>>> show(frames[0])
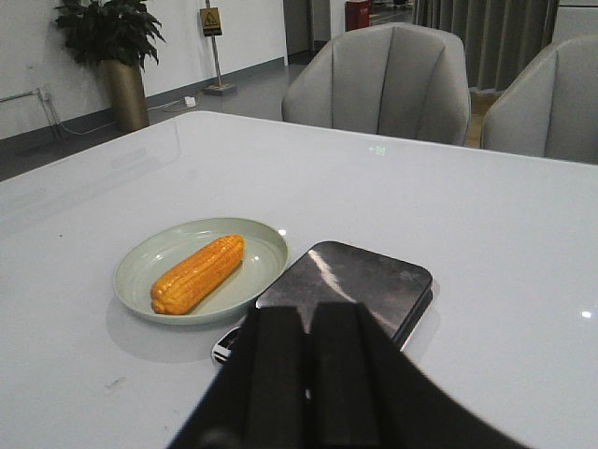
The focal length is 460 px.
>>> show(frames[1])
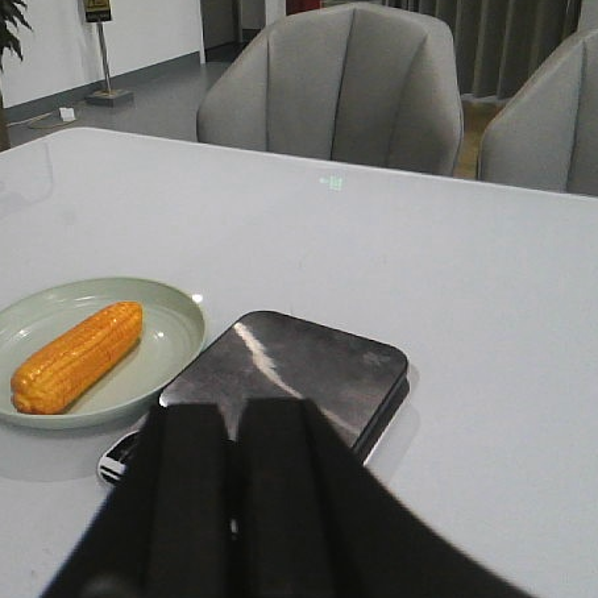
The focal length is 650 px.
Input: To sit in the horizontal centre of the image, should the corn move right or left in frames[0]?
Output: right
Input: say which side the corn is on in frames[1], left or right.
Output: left
